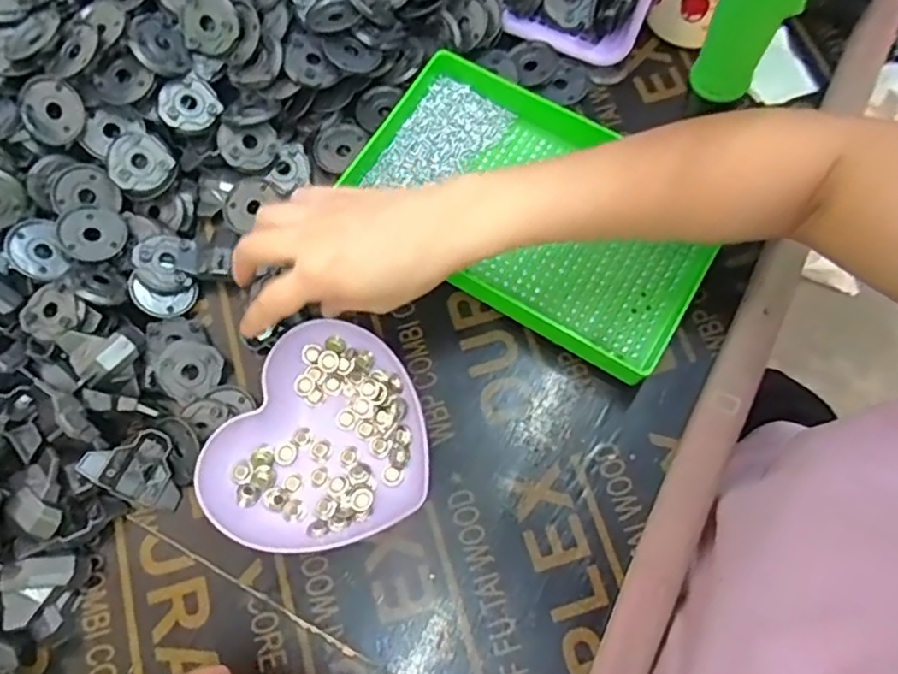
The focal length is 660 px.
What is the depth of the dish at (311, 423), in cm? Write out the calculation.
Edge pixels: (196, 461), (429, 460)
Physical size ~ 15.1 cm
Apparent size = sqrt((429 - 196)**2 + (461 - 460)**2) = 233 px
Distance from the camera = focal length * physical size / apparent size = 660 * 15.1 / 233 = 42.8 cm
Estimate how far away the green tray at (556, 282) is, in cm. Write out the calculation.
Edge pixels: (383, 121), (693, 297)
Physical size ~ 25.5 cm
Apparent size = sqrt((693 - 383)**2 + (297 - 121)**2) = 356 px
Distance from the camera = focal length * physical size / apparent size = 660 * 25.5 / 356 = 47.3 cm
